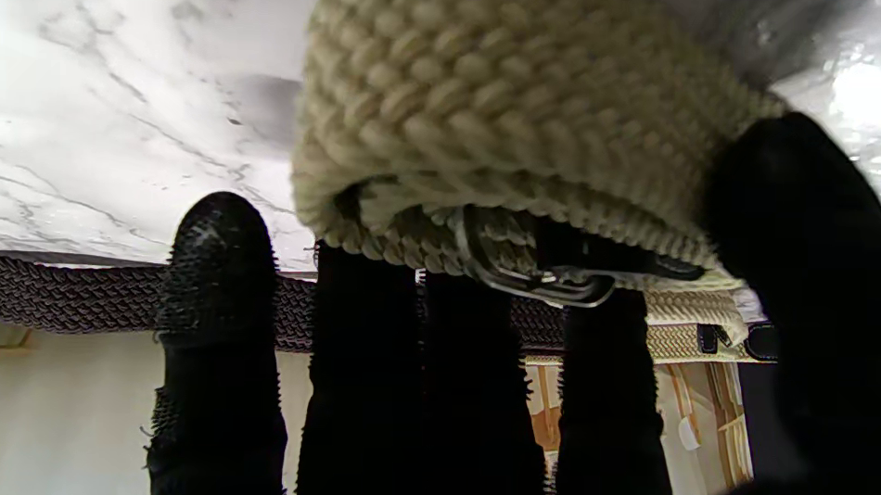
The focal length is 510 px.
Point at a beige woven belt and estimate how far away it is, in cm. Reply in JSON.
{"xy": [520, 106], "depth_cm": 6.0}
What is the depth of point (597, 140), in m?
0.063
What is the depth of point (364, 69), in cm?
6.5
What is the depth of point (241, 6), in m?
0.079
